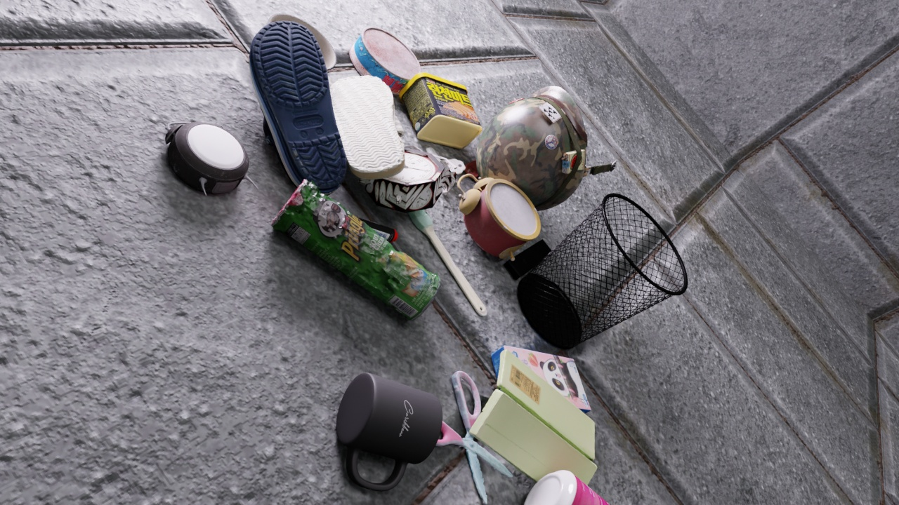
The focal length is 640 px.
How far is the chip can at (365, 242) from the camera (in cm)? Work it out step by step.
Edges: (286, 202), (431, 299)
True size across the view: about 22.3 cm
Size in pixels = sqrt((431 - 286)^2 + (299 - 202)^2) = 174 px
Depth = focal length * true size / size in pixels = 640 * 22.3 / 174 = 82.0 cm
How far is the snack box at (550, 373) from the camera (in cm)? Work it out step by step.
Edges: (491, 357), (586, 395)
True size across the view: about 15.0 cm
Size in pixels = sqrt((586 - 491)^2 + (395 - 357)^2) = 102 px
Depth = focal length * true size / size in pixels = 640 * 15.0 / 102 = 94.1 cm
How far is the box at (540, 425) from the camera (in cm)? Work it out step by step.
Edges: (491, 395), (595, 472)
True size across the view: about 17.0 cm
Size in pixels = sqrt((595 - 491)^2 + (472 - 395)^2) = 129 px
Depth = focal length * true size / size in pixels = 640 * 17.0 / 129 = 84.3 cm
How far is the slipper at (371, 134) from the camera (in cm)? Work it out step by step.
Edges: (356, 75), (379, 178)
True size across the view: about 16.0 cm
Size in pixels = sqrt((379 - 356)^2 + (178 - 75)^2) = 106 px
Depth = focal length * true size / size in pixels = 640 * 16.0 / 106 = 96.6 cm
